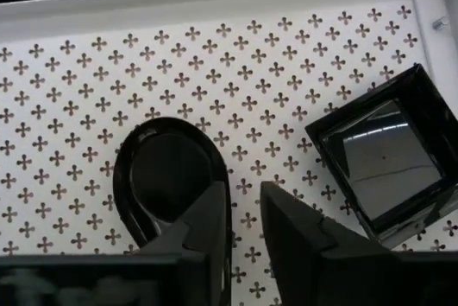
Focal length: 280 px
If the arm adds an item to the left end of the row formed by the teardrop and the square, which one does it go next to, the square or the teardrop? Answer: The teardrop
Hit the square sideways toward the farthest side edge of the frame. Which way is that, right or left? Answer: Left
